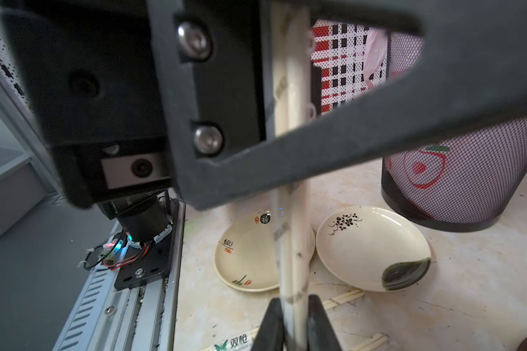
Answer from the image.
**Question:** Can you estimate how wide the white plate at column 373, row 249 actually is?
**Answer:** 153 mm

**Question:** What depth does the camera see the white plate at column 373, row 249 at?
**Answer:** 322 mm

